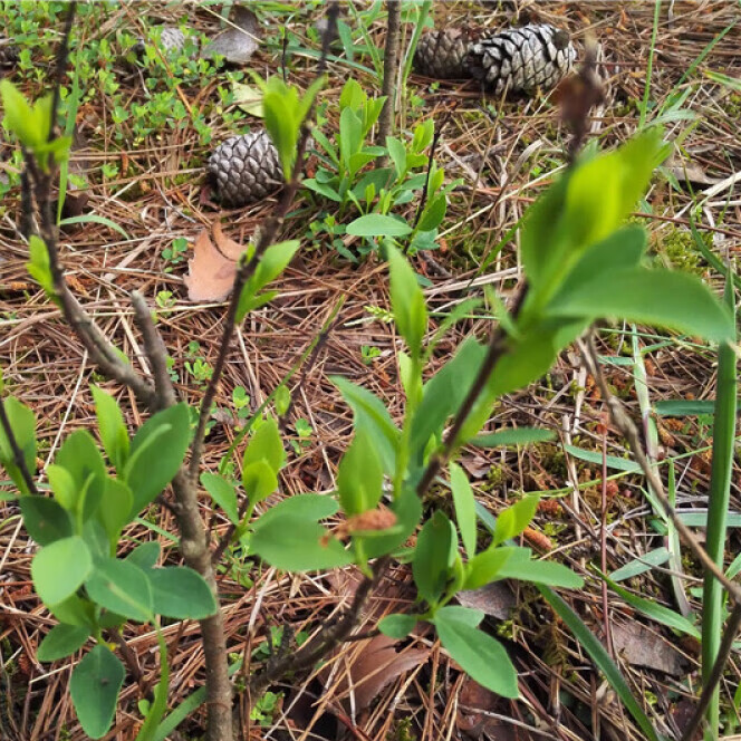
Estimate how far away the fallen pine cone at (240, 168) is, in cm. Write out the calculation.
Edges: (208, 180), (278, 158)
Actual size ≈ 4.3 cm
Apparent size = √((278 − 208)² + (180 − 158)²) = 73 px
Focal length ≈ 1050 px
Distance = focal length × actual size / apparent size = 1050 × 4.3 / 73 = 61.8 cm
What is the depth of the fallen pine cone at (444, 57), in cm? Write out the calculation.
Edges: (414, 54), (467, 54)
Actual size ≈ 3.7 cm
Apparent size = 467 − 414 = 53 px
Distance = focal length × actual size / apparent size = 1050 × 3.7 / 53 = 73.3 cm
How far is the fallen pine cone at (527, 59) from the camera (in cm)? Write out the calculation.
Edges: (468, 72), (574, 47)
Actual size ≈ 7.4 cm
Apparent size = √((574 − 468)² + (72 − 47)²) = 109 px
Distance = focal length × actual size / apparent size = 1050 × 7.4 / 109 = 71.3 cm
